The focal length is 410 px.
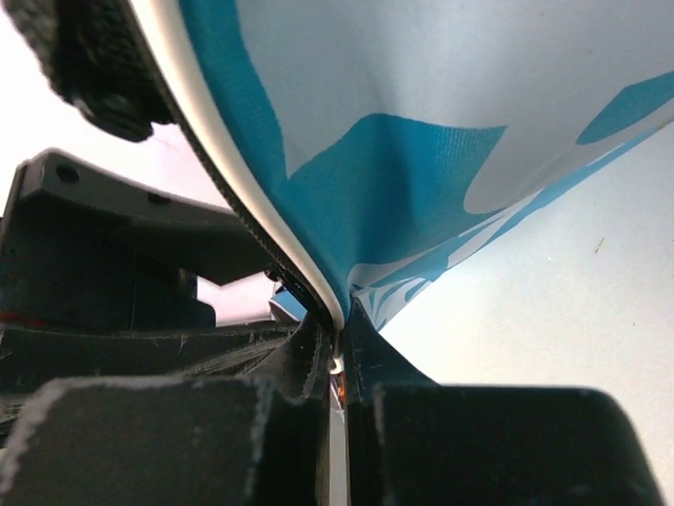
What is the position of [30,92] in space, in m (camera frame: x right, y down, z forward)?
(-0.404, -0.212, 0.527)

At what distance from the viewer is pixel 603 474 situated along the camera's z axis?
3.0cm

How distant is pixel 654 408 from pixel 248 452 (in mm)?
254

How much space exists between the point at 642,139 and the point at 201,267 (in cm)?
23.2

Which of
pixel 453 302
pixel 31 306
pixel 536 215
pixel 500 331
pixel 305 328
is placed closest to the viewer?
pixel 305 328

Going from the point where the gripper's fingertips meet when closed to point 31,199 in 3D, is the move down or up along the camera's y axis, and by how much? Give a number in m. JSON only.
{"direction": "up", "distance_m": 0.038}

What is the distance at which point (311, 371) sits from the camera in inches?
3.16

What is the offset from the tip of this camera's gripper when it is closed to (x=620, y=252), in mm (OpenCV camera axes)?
(153, -19, 72)

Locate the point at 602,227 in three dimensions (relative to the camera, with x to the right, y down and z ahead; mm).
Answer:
(148, -16, 230)

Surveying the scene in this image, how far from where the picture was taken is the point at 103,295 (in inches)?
6.64

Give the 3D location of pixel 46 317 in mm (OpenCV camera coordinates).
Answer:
(-106, 22, 147)

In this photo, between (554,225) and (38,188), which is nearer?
(38,188)

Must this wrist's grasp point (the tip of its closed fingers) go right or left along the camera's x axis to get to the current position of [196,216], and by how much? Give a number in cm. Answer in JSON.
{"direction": "left", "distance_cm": 6.3}

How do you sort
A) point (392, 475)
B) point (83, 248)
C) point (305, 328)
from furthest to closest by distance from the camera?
point (83, 248) > point (305, 328) > point (392, 475)

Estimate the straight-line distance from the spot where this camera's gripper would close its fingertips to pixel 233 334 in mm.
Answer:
45

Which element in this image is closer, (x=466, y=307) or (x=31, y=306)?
(x=31, y=306)

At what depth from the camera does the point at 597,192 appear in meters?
0.232

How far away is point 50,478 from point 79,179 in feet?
0.537

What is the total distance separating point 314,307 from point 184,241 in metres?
0.097

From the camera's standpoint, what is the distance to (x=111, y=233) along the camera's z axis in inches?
6.91

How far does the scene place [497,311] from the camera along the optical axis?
308 mm

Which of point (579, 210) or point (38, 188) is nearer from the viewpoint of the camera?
point (38, 188)

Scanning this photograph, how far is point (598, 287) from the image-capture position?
0.769 feet

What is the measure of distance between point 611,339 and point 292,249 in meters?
0.216

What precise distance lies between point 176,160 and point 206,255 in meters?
0.509

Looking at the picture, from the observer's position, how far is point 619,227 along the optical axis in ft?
0.728

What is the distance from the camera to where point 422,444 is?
3.1 centimetres
